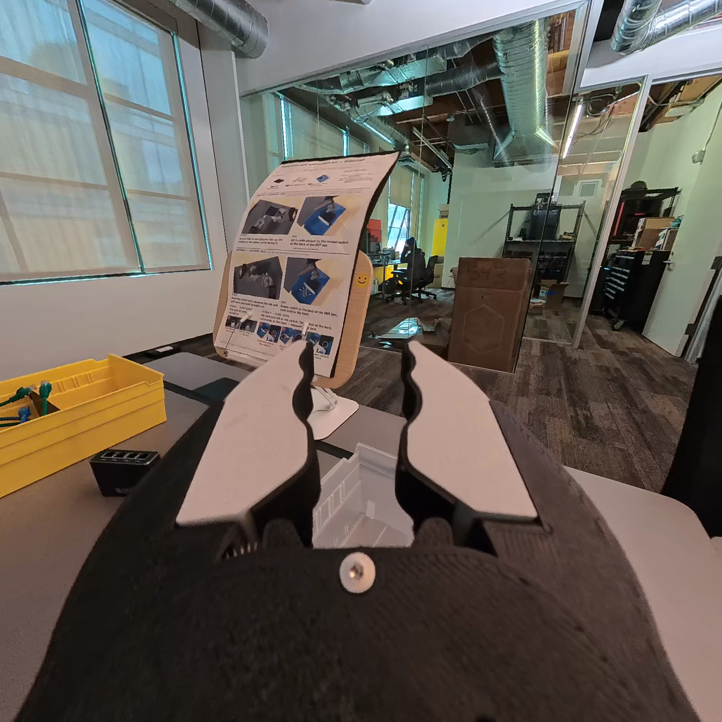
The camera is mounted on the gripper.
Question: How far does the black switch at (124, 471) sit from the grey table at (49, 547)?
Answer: 0.10 meters

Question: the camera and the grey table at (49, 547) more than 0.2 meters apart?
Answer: yes

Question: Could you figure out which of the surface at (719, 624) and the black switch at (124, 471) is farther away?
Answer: The black switch at (124, 471) lies farther out.

